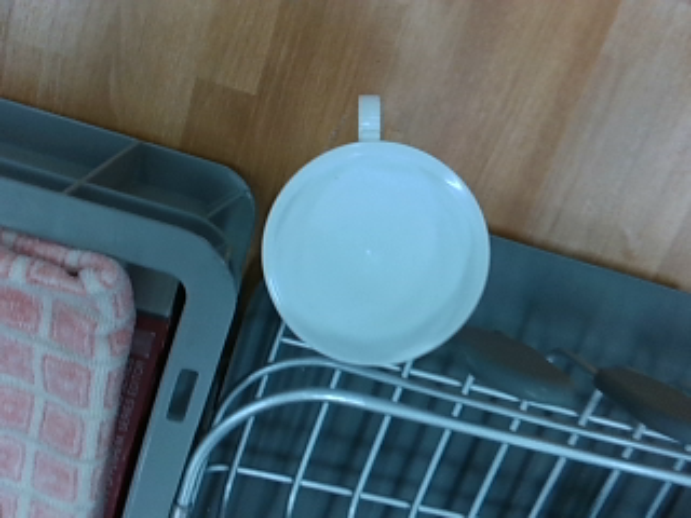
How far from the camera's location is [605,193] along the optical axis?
0.335 meters

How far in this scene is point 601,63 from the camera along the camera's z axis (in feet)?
1.028

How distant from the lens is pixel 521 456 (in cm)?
35.1

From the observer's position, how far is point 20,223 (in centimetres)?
19.8

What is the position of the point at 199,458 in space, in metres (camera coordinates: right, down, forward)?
(-0.054, 0.069, 0.229)

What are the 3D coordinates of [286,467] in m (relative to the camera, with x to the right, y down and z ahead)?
(-0.036, 0.107, 0.339)

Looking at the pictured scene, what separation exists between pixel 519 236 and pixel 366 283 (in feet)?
0.548

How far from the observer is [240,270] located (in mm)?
323

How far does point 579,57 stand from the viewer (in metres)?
0.311

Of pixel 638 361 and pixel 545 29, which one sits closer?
pixel 545 29

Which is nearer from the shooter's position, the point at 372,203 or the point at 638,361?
the point at 372,203

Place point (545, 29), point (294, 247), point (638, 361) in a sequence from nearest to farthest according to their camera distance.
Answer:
point (294, 247) < point (545, 29) < point (638, 361)

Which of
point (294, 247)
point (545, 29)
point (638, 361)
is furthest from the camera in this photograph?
point (638, 361)

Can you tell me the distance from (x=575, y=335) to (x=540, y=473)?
0.261ft

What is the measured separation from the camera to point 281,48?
30.0 cm

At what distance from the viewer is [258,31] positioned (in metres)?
0.297

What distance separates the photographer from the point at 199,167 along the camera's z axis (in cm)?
30.1

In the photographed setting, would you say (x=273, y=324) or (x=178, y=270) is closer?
(x=178, y=270)

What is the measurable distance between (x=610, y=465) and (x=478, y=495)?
4.18 inches

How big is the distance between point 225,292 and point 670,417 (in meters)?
0.152

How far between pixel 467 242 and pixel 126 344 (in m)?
0.123

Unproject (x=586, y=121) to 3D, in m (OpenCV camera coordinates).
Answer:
(0.111, -0.066, 0.322)

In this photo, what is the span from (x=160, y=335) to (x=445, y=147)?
0.525ft
